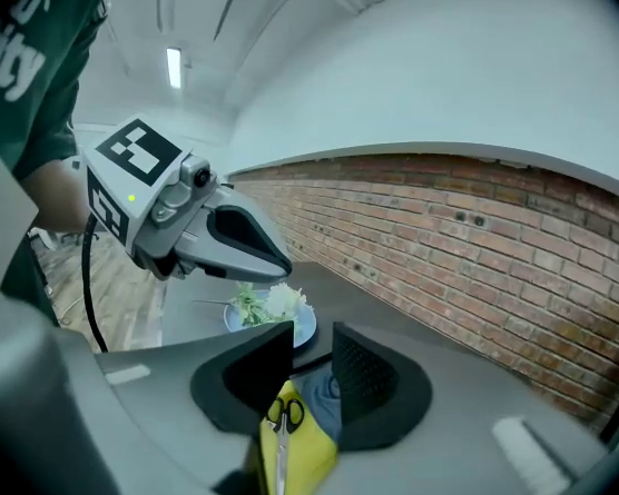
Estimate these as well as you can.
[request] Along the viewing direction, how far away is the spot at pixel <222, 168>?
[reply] Approx. 3362mm
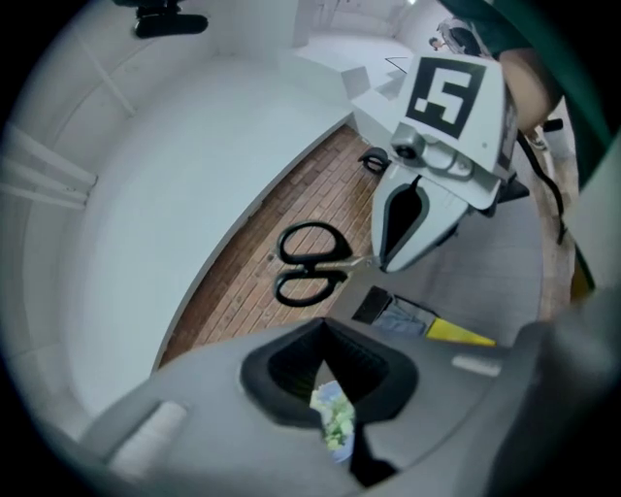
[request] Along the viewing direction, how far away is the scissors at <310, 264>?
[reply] Approx. 105mm
